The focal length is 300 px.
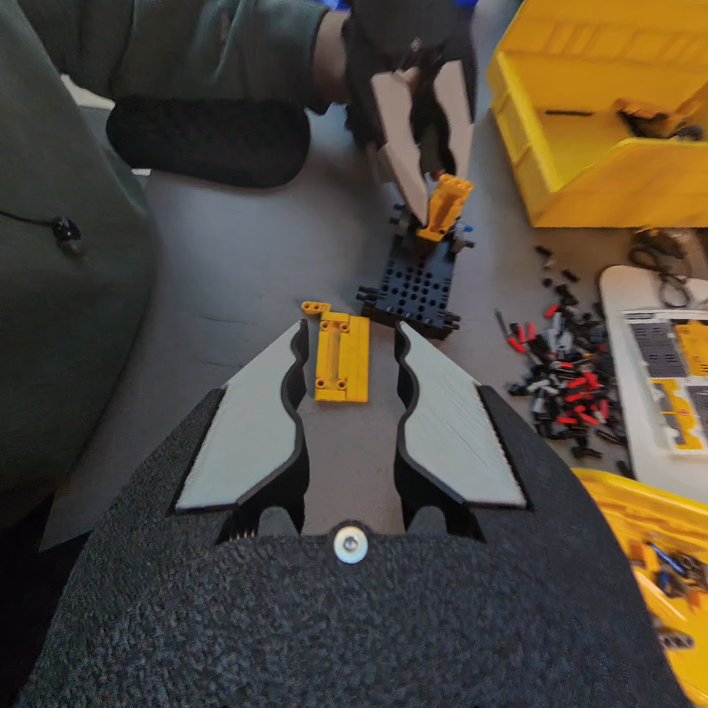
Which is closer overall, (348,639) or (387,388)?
(348,639)

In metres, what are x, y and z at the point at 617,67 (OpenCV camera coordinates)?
(0.305, -0.331, 0.343)

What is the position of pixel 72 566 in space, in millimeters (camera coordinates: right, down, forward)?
(-157, 119, 166)

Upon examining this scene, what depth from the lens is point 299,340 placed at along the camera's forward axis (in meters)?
0.121

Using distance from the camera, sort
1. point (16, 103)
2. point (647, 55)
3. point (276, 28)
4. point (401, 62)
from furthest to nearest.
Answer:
point (647, 55)
point (276, 28)
point (401, 62)
point (16, 103)

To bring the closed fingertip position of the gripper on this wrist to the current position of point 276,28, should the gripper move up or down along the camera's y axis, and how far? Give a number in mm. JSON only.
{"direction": "up", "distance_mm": 254}

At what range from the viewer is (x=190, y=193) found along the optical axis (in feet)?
0.912

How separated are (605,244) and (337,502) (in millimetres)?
369

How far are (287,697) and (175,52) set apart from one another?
401mm

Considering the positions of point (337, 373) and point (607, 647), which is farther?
point (337, 373)

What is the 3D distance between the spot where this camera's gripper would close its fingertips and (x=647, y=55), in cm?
49.8

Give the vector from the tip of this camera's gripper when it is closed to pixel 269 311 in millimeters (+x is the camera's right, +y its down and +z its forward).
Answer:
(-71, -22, 96)

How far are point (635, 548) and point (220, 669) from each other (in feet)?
0.977

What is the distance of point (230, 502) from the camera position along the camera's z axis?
0.204 ft

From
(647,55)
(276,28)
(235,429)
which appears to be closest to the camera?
(235,429)

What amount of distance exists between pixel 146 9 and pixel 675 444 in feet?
1.778

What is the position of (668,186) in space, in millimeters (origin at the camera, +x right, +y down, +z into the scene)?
(276, -147, 261)

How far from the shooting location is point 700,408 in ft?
0.812

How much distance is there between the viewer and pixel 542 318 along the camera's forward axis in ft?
0.903

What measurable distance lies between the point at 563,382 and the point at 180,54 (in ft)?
1.424

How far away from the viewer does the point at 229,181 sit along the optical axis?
0.924 ft

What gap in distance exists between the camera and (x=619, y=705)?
1.44 inches

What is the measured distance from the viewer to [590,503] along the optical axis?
0.062 metres

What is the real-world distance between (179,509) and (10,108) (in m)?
0.238

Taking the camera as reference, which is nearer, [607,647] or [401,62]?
[607,647]

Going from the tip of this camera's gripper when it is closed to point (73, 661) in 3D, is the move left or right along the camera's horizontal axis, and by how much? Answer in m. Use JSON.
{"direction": "left", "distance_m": 0.040}

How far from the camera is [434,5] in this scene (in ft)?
0.646
